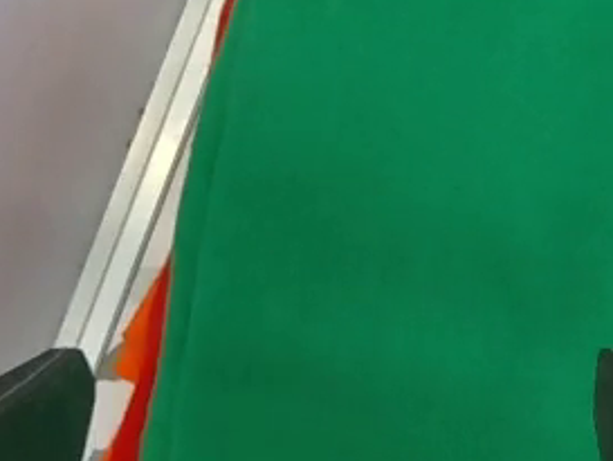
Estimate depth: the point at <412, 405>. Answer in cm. 22.6 cm or so.
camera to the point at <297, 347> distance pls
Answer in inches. Somewhere near 9.0 in.
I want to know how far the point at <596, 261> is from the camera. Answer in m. Approximately 0.229 m.
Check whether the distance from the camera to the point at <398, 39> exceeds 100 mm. Yes.
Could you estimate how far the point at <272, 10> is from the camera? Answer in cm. That's 24.5 cm.
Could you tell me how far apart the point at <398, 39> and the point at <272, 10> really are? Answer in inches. About 1.4 in.
